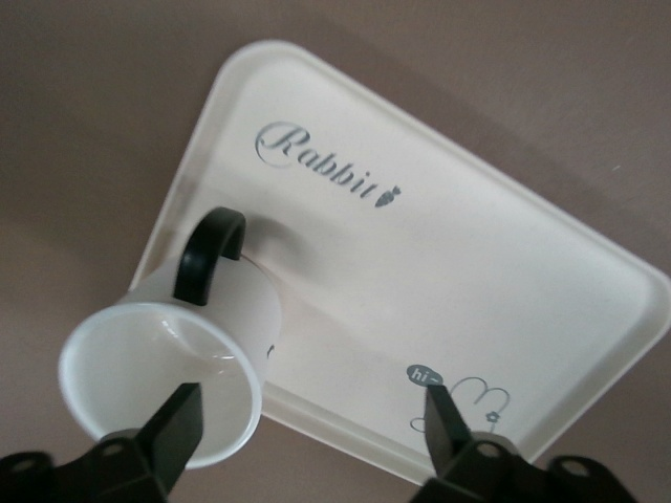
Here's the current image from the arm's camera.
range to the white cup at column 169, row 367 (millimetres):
257
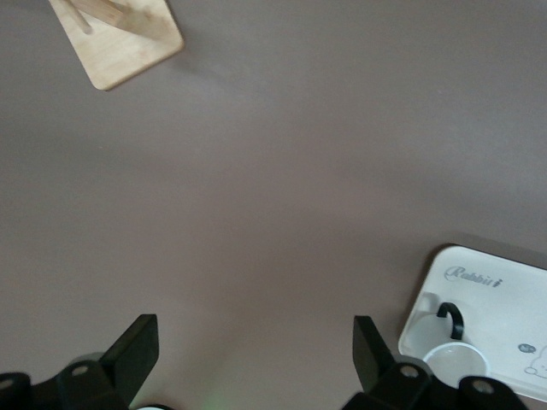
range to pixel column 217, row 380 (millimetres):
633
